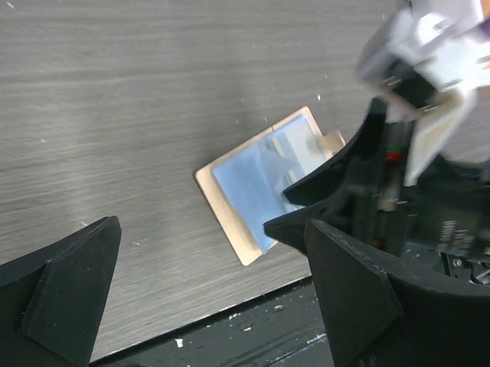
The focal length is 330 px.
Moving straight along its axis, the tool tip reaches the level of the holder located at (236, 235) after 8.6 cm.
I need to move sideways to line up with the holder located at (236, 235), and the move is 2.2 cm to the right.
